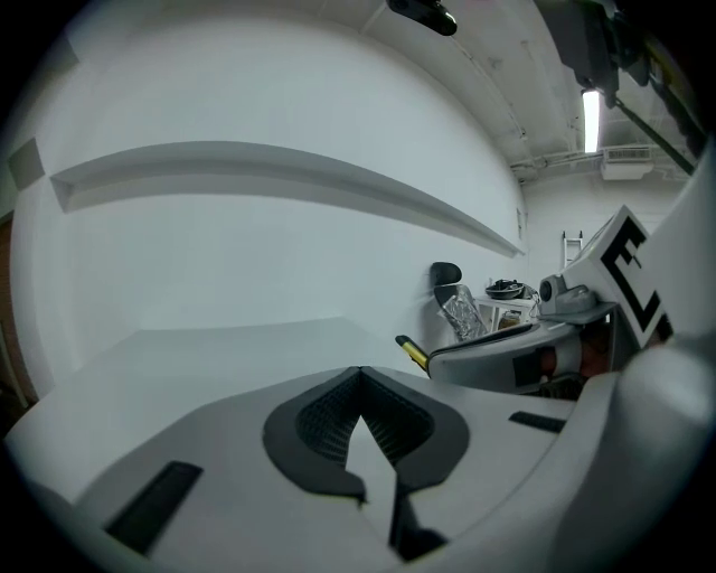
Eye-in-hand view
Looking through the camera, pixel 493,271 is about one hundred eighty-three centimetres away.
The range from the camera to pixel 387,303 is one hundred one centimetres.
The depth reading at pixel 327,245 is eighty centimetres.
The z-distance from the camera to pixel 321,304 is eighty-two centimetres.
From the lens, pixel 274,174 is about sixty-five centimetres away.
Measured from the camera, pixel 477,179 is one hundred twenty-seven centimetres away.
